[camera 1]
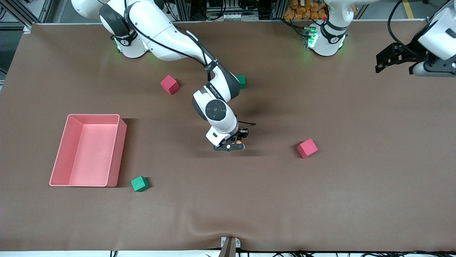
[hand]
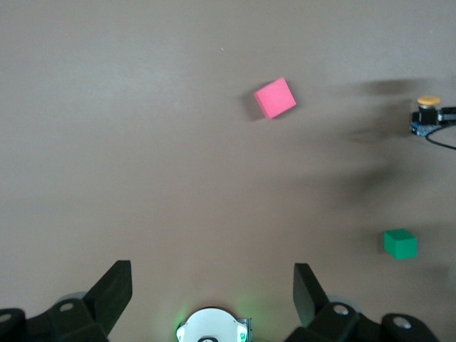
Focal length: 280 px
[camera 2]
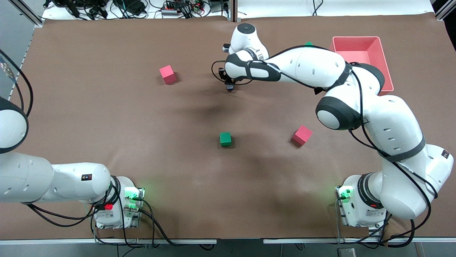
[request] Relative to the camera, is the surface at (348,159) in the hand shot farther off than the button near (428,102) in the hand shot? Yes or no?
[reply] yes
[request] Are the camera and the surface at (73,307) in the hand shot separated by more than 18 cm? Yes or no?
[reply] no
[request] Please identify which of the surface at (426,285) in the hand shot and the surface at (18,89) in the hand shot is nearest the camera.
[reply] the surface at (18,89) in the hand shot
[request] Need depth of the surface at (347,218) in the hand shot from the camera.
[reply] approx. 66.8 cm
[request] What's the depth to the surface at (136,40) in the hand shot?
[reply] approx. 56.4 cm
